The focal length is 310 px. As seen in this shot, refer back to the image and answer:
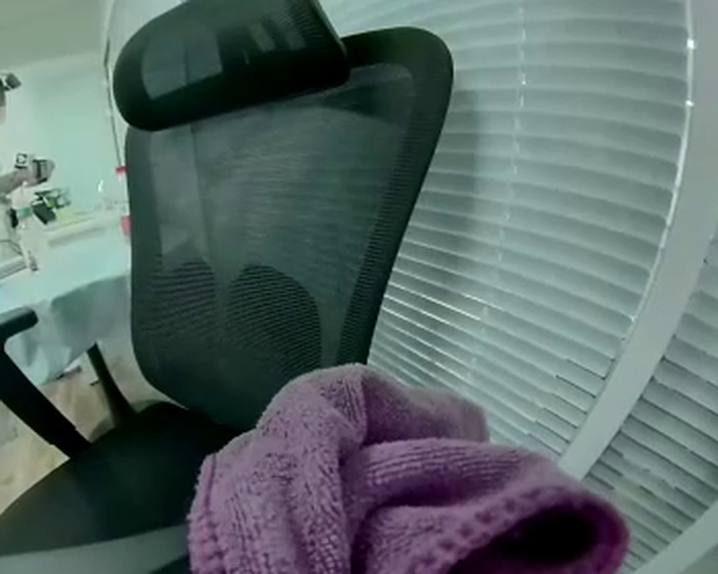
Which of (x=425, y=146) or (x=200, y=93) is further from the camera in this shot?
(x=200, y=93)

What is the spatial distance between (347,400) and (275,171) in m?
0.342

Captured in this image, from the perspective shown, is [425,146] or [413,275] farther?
[413,275]

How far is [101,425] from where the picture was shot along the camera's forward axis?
3.124 feet

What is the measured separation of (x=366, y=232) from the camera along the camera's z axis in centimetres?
33.1

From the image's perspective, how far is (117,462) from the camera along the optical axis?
0.360m

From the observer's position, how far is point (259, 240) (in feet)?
1.245

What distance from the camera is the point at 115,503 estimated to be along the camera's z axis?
29.3 cm

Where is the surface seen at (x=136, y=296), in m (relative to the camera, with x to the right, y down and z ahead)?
(-0.379, 0.002, 0.458)

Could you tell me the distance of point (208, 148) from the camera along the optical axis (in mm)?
403

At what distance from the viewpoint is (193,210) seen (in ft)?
1.367

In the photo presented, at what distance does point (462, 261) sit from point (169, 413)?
565mm

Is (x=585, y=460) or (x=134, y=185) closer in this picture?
(x=585, y=460)

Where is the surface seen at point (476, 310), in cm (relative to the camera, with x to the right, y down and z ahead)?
(14.6, 2.6, 38.0)

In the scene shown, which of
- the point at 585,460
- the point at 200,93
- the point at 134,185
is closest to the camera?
the point at 585,460

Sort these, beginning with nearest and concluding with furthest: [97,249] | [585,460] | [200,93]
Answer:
[585,460] → [200,93] → [97,249]

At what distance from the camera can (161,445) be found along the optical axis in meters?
0.409

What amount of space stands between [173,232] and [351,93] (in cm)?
31.8

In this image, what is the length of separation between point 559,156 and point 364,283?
232mm

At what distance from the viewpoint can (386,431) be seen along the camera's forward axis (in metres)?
0.092

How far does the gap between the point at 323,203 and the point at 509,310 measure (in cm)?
24.2

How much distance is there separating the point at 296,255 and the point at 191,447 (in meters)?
0.362

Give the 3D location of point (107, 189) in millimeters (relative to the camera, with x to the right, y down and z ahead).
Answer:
(-730, -328, 763)
